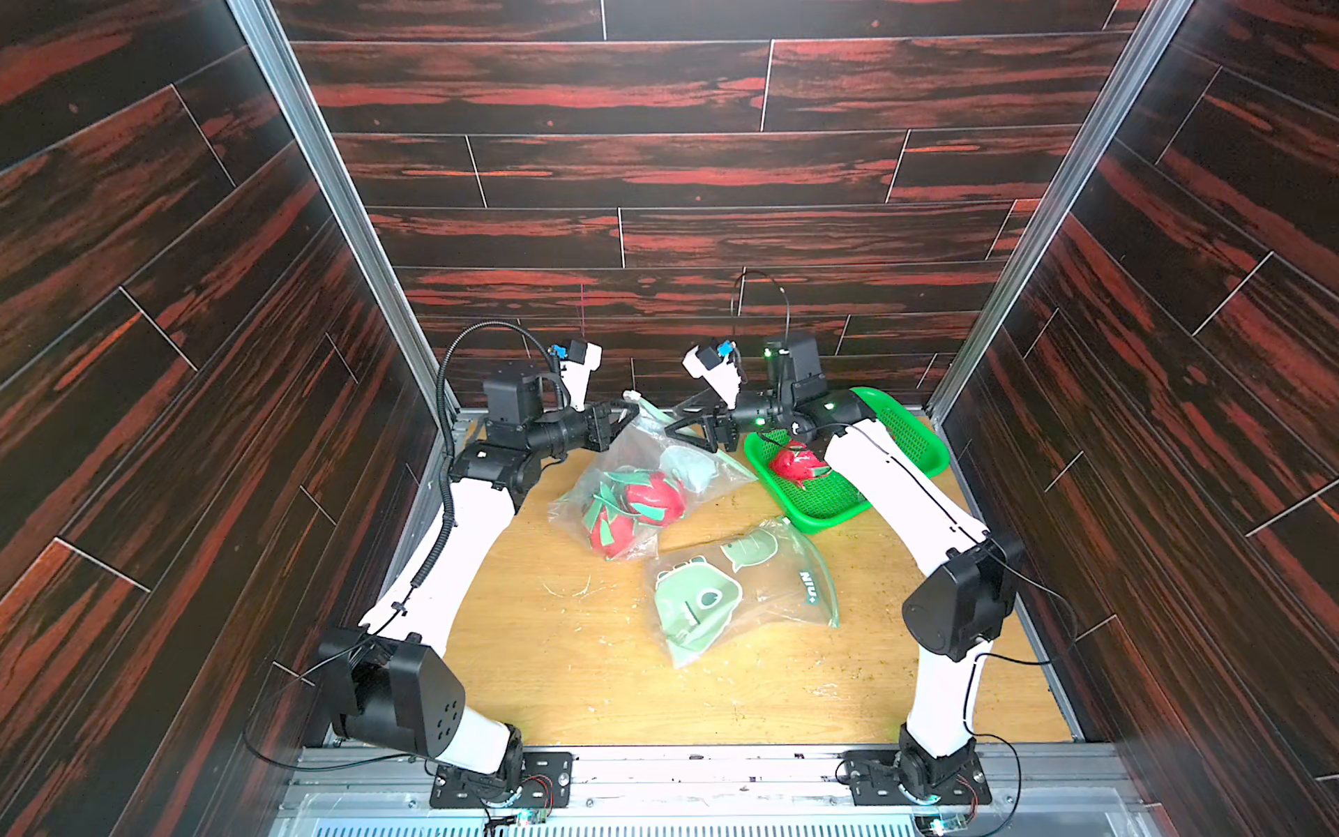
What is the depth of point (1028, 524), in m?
0.96
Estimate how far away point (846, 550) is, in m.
1.01
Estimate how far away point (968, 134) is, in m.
0.79
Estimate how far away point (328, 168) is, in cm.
80.7
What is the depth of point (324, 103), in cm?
77.0
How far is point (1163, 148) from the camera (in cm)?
68.5
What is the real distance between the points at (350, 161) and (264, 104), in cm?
12.3
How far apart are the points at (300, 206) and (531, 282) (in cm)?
36.2
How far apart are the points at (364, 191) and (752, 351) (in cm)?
72.0
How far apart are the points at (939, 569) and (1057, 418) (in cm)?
58.3
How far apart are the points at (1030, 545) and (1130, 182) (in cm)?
60.0
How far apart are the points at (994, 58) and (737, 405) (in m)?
0.61
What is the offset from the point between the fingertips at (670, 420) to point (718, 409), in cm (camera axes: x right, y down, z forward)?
6.5, -1.1, -6.7
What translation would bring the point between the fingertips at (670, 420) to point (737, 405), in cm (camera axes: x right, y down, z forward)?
9.1, -1.5, -6.6
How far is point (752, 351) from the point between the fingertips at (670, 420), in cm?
16.9
